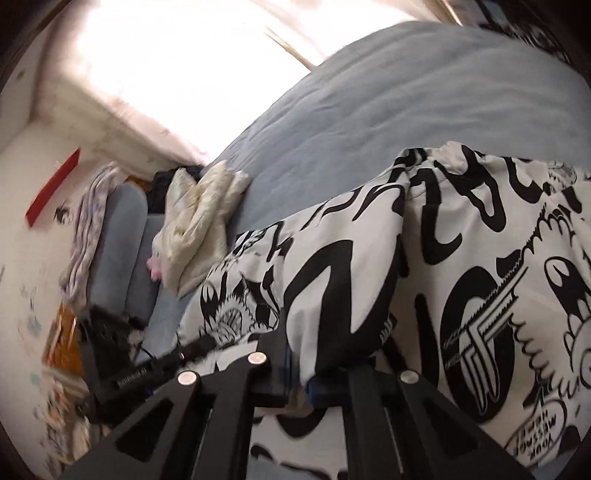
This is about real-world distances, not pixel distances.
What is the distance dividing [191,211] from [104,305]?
65.4 centimetres

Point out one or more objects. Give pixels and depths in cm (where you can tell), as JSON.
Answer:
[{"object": "pink plush", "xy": [155, 266], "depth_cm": 85.1}, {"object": "bright window", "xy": [177, 55]}]

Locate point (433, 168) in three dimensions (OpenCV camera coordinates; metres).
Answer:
(0.126, -0.080, 0.172)

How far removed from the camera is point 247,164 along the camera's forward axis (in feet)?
2.148

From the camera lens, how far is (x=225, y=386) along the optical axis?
0.206ft

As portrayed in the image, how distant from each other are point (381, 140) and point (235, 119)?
3.854 ft

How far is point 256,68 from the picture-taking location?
0.885 metres

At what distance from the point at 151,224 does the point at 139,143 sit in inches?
28.01

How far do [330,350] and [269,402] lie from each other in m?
0.029

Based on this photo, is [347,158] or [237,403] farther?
[347,158]

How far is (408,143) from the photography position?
9.49 inches

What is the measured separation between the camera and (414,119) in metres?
0.252

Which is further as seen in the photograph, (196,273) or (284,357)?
(196,273)

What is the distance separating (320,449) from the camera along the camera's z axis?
0.134m

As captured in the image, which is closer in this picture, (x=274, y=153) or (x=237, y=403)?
(x=237, y=403)

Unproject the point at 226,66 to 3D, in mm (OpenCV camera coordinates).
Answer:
(-377, -1008, 862)

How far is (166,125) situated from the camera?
3.657 feet

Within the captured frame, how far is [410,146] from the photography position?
0.782 feet
